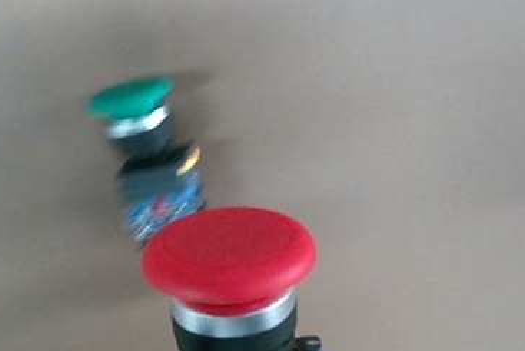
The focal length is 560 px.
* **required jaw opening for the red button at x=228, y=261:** 4.0 cm.
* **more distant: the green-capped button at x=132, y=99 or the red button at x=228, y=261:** The green-capped button.
